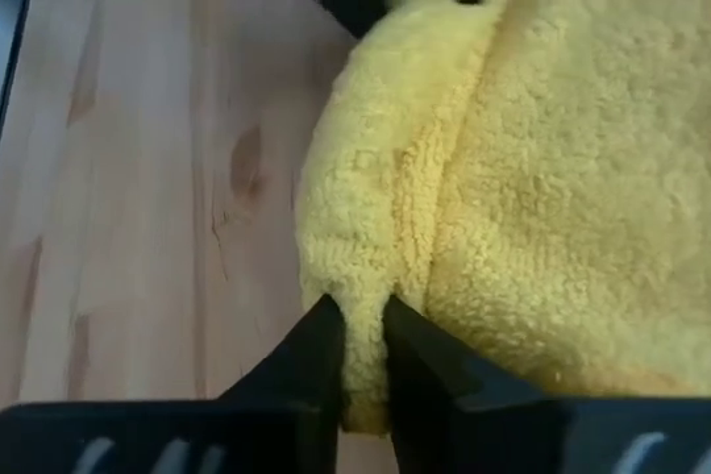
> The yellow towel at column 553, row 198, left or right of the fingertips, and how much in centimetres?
Right 4.5 centimeters
